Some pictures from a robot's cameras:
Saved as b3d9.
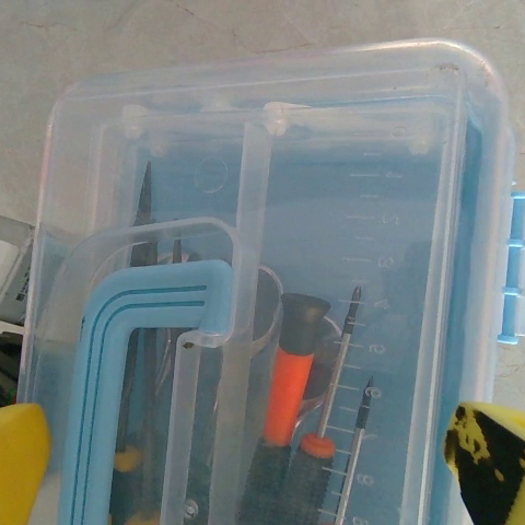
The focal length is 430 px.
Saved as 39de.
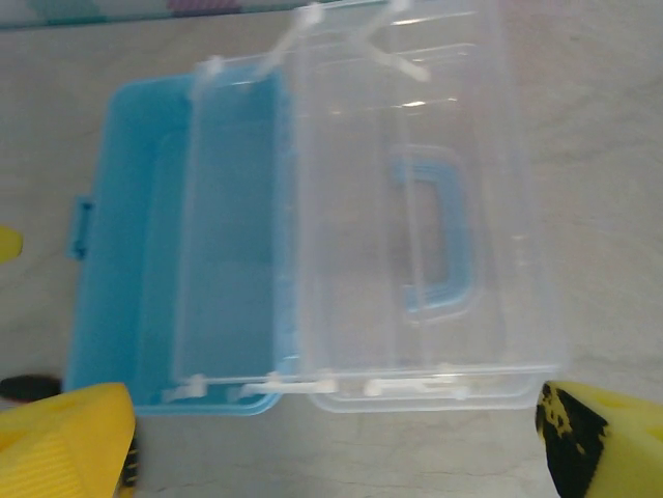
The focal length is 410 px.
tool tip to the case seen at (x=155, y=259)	12 inches
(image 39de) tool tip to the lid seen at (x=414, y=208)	11 inches
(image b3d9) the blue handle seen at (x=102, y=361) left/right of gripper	left
